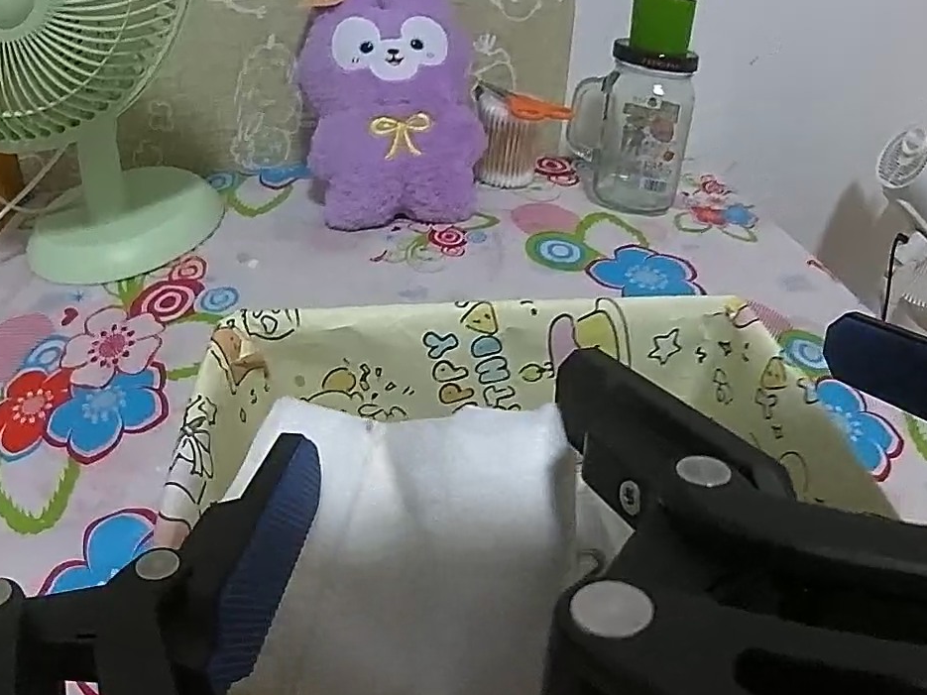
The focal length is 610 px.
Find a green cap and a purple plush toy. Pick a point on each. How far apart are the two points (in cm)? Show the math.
Green cap: pixel (663, 21), depth ~ 43.1 cm
Purple plush toy: pixel (382, 65), depth ~ 43.0 cm
Gap in the image plane ~ 22.0 cm
Depth gap = 43.1 - 43.0 = 0.1 cm
Straight-line distance = sqrt(gap in the image plane**2 + depth gap**2) = sqrt(22.0**2 + 0.1**2) = 22.0 cm
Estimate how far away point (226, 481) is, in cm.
15.8
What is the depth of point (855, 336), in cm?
13.7
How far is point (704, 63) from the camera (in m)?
0.601
